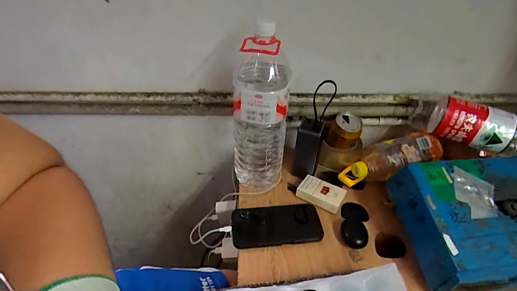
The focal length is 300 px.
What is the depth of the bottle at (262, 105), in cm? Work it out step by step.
Opposite edges: (262, 20), (262, 192)
Physical size ≈ 32.4 cm
Apparent size = 192 - 20 = 172 px
Distance = focal length × physical size / apparent size = 300 × 32.4 / 172 = 56.5 cm
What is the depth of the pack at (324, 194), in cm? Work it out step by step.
Opposite edges: (298, 185), (340, 204)
Physical size ≈ 9.6 cm
Apparent size = √((340 - 298)² + (204 - 185)²) = 46 px
Distance = focal length × physical size / apparent size = 300 × 9.6 / 46 = 62.6 cm
